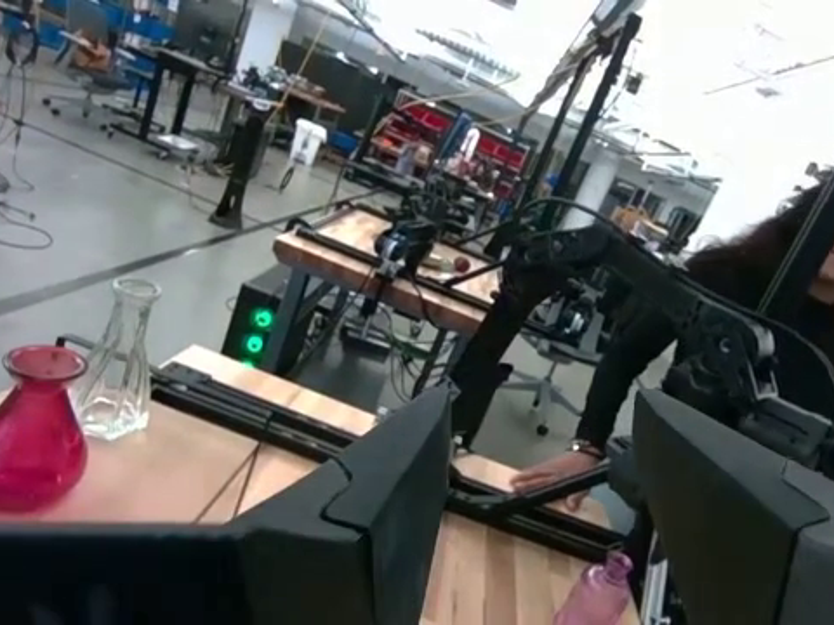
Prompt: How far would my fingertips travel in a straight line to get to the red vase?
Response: approximately 411 mm

